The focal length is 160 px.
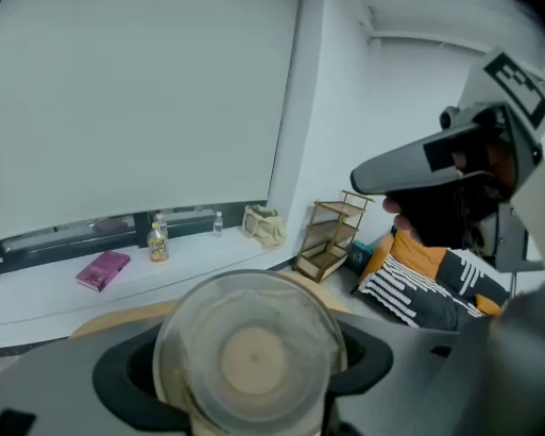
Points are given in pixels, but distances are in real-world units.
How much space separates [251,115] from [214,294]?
3.473 feet

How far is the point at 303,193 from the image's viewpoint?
4.028 feet

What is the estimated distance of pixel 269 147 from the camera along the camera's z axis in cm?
109.5

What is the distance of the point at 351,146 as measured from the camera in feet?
5.202

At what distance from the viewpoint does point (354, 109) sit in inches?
54.79

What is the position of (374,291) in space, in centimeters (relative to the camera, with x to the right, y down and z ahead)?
(83.5, 56.6, 113.1)

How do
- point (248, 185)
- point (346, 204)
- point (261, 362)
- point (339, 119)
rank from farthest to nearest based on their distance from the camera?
1. point (346, 204)
2. point (339, 119)
3. point (248, 185)
4. point (261, 362)

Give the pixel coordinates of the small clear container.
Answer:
[250, 361]

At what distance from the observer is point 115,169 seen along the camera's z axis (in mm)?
484

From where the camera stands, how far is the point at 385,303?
1072 millimetres

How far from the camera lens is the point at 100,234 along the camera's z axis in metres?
0.626

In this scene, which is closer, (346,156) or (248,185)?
(248,185)

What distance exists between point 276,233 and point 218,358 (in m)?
1.013

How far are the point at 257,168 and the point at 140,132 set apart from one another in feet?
2.387

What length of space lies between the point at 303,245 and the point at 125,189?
134.1 centimetres

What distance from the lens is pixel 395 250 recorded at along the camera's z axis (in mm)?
1379

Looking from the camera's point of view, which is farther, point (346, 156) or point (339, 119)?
point (346, 156)

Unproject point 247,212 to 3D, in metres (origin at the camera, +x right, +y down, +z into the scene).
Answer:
(-0.180, -0.043, 1.132)
